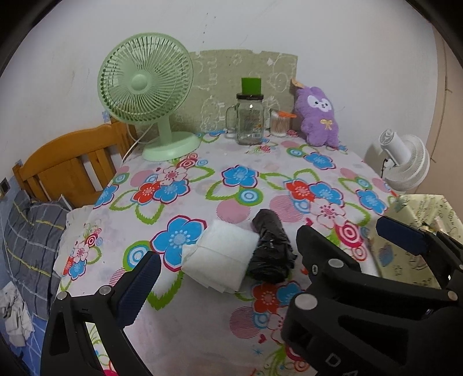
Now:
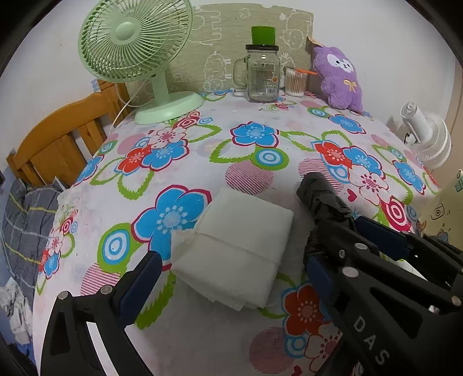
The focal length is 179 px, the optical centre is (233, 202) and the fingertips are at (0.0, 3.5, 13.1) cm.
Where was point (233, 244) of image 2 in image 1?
[219, 253]
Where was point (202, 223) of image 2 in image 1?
[201, 241]
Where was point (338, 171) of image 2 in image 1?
[301, 204]
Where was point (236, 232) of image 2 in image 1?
[221, 247]
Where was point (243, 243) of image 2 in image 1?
[226, 252]
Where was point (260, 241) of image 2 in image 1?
[236, 252]
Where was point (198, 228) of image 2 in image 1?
[198, 244]
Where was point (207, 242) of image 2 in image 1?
[204, 251]
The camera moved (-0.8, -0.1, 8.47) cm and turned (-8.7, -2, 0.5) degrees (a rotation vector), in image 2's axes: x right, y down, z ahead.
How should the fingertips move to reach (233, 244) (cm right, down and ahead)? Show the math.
In image 1: (219, 253)
Lens distortion: too large to triangulate
Estimated depth ≈ 11.6 cm
Right of the camera = (x - centre x) * depth / focal length = (233 - 233) * 11.6 / 179 = 0.0 cm
Down from the camera = (y - centre y) * depth / focal length = (244 - 202) * 11.6 / 179 = 2.7 cm
Offset = (right, down, depth) - fingertips = (0.0, 2.7, 11.6) - (0.0, 3.5, 13.1) = (0.0, -0.8, -1.5) cm
Between the fingers? maybe
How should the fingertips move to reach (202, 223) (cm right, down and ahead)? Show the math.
In image 1: (201, 241)
Lens distortion: too large to triangulate
Estimated depth ≈ 12.9 cm
Right of the camera = (x - centre x) * depth / focal length = (202 - 233) * 12.9 / 179 = -2.2 cm
Down from the camera = (y - centre y) * depth / focal length = (223 - 202) * 12.9 / 179 = 1.5 cm
Offset = (right, down, depth) - fingertips = (-2.2, 1.5, 12.9) - (0.0, 3.5, 13.1) = (-2.2, -2.0, -0.2) cm
Between the fingers? no
